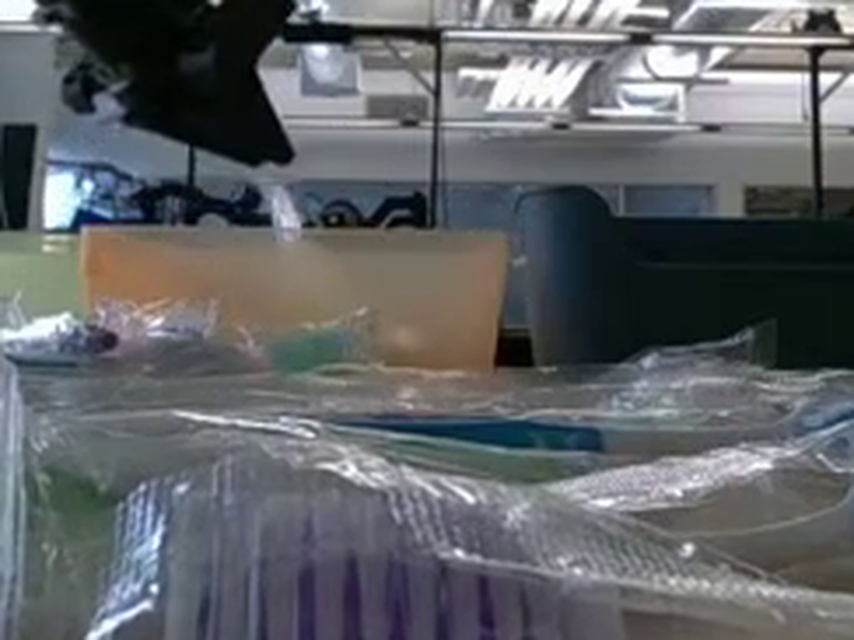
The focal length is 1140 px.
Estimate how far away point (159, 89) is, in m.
0.618
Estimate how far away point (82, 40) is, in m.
0.566
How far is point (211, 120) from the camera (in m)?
0.573
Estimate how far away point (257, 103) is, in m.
0.599
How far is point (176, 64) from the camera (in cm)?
53.4
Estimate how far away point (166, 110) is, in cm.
61.8
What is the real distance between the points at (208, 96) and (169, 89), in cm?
9.4
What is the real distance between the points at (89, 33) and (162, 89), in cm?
6.7
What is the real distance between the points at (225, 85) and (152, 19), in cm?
7.2
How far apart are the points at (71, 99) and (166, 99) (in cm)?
6.0
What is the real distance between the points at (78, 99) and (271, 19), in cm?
16.1
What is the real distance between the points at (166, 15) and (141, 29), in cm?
1.4
